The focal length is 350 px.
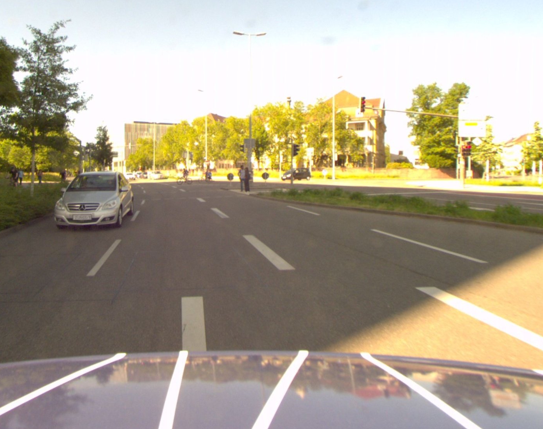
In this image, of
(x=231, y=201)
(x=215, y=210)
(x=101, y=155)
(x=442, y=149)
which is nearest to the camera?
(x=215, y=210)

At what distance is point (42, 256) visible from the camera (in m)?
6.50

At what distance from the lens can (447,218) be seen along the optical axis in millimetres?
11274

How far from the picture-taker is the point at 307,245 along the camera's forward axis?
8044 mm

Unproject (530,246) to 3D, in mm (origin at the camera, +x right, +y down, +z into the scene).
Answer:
(4749, 536, 8382)

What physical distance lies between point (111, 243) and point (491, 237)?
8437 mm

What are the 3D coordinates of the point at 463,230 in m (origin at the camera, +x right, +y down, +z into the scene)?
(4.39, 0.30, 10.06)

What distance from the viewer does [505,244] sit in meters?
8.52

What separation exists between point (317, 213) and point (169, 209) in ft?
19.8

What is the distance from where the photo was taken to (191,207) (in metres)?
15.1

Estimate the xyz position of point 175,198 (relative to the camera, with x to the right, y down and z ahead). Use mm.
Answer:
(-5694, -890, 20046)

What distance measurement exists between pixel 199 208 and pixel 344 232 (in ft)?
23.3

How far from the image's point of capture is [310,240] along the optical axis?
337 inches

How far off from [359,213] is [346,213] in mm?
413

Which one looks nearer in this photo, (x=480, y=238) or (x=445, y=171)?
(x=480, y=238)

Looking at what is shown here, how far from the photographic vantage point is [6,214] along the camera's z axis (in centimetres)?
827

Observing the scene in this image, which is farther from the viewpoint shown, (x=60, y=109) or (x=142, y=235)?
(x=60, y=109)

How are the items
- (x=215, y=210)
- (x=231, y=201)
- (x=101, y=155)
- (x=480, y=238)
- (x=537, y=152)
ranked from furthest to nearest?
(x=537, y=152) > (x=101, y=155) > (x=231, y=201) > (x=215, y=210) > (x=480, y=238)

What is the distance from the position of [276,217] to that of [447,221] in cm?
453

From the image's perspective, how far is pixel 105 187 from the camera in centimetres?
1128

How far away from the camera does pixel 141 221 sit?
11.3 metres

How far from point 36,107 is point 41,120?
27.3 inches

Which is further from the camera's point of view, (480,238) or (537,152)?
(537,152)
